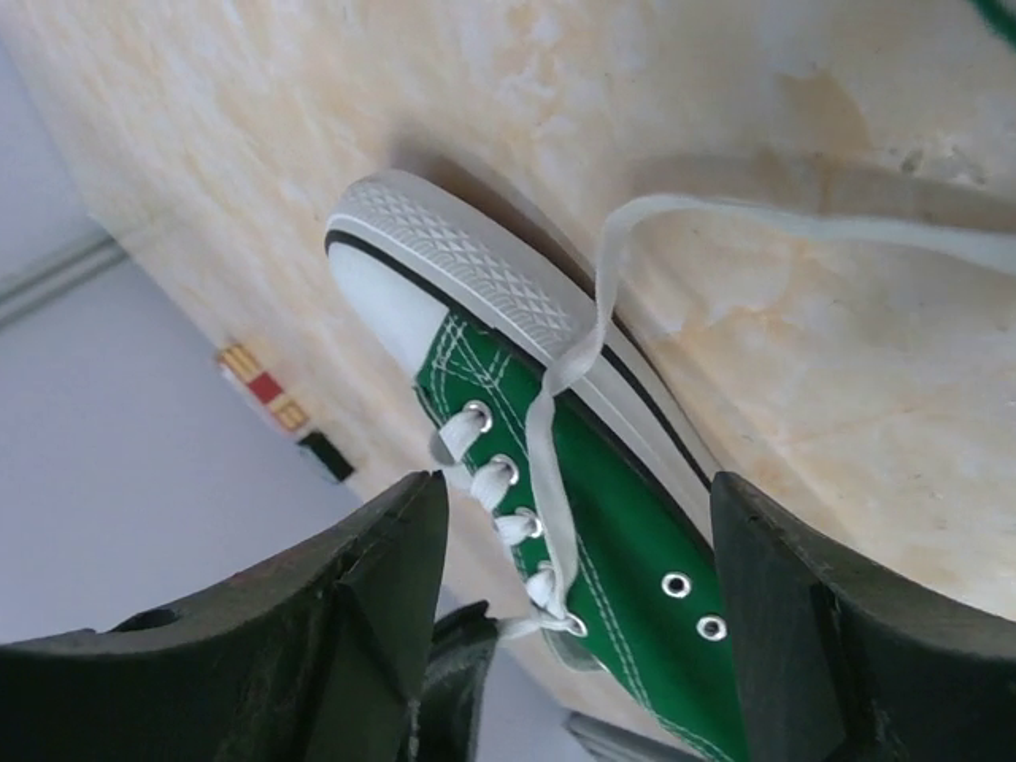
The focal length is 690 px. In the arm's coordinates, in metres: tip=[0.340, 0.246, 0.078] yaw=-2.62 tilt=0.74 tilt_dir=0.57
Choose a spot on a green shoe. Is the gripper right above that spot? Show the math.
Green shoe: pixel (584, 467)
Going straight down, the gripper lands at: (733, 330)
Error right in the picture ≈ -0.018 m
Error up in the picture ≈ -0.041 m
Picture right, in the arm's axes = (cos(yaw), sin(yaw)) = (cos(-2.62), sin(-2.62)) = (-0.867, -0.498)
Picture up, in the arm's axes = (-sin(yaw), cos(yaw)) = (0.498, -0.867)
Move = error right · picture right + error up · picture up = -0.018 · (-0.867, -0.498) + (-0.041) · (0.498, -0.867) = (-0.005, 0.045) m
New position = tip + move = (0.340, 0.246) + (-0.005, 0.045) = (0.335, 0.291) m
Distance to move = √((-0.005)² + 0.045²) = 0.045 m
Lined up (within 0.02 m)? 0.045 ≥ 0.02, so no
